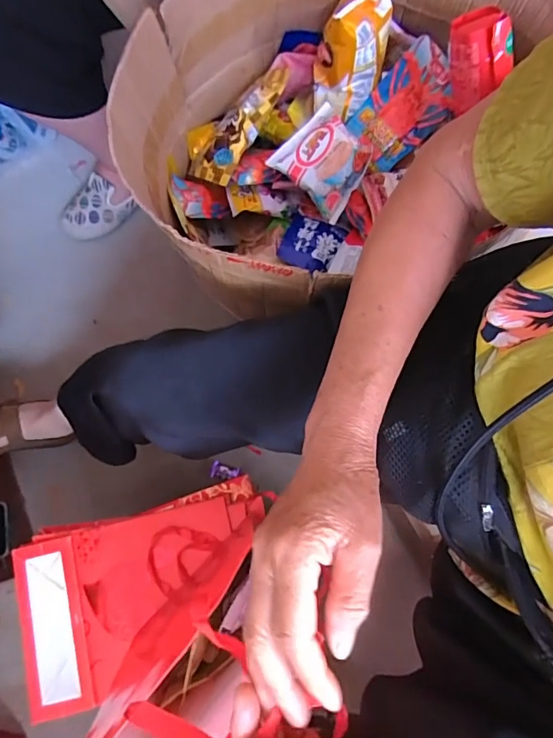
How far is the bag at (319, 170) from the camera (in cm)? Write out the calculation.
Edges: (276, 150), (340, 215)
Real size ≈ 12.6 cm
Size in pixels = √((340 − 276)² + (215 − 150)²) = 91 px
Focal length ≈ 460 px
Depth = focal length × real size / size in pixels = 460 × 12.6 / 91 = 63.7 cm
